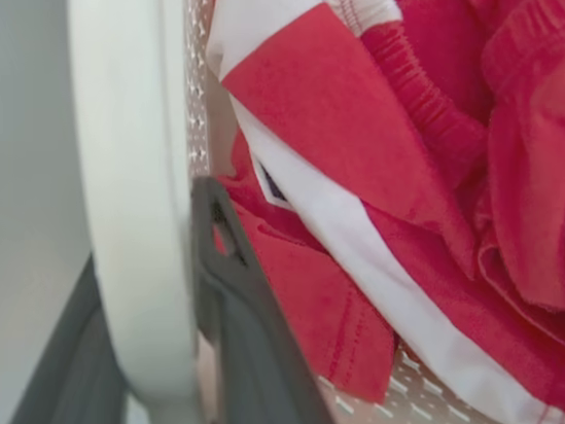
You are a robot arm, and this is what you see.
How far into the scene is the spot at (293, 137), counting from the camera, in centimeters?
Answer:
roughly 15 cm
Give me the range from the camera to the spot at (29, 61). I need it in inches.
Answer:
roughly 7 in
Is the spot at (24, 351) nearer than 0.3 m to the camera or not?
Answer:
yep
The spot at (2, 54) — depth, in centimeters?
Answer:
roughly 18 cm
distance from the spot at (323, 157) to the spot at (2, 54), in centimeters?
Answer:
roughly 14 cm
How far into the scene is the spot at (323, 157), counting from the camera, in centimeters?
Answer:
roughly 15 cm
